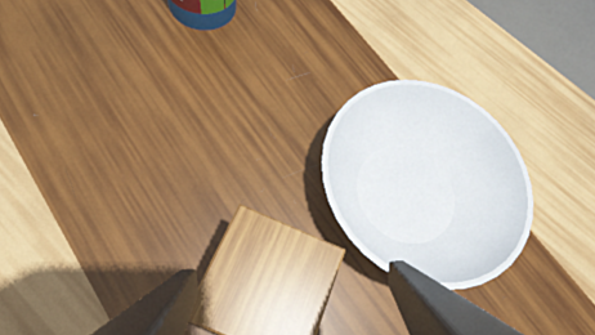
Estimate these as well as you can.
Q: So how far away from us is the bowl at <428, 182> in this picture? Reply in plain English.
A: From where the picture was taken, the bowl at <428, 182> is about 23.9 centimetres away.
Q: From the camera's point of view, which is nearer: the block at <268, 286> or the spot at pixel <88, 178>? Reply in plain English.
A: Of the block at <268, 286> and the spot at pixel <88, 178>, the shallower in depth is the block at <268, 286>.
Q: Could you estimate how far the spot at pixel <402, 30> is from the camera? Reply in plain English.
A: From the lens, the spot at pixel <402, 30> is about 29.3 centimetres away.
Q: please estimate depth for the spot at pixel <189, 187>
Reply in plain English.
A: The image puts the spot at pixel <189, 187> at a depth of 21.6 centimetres.
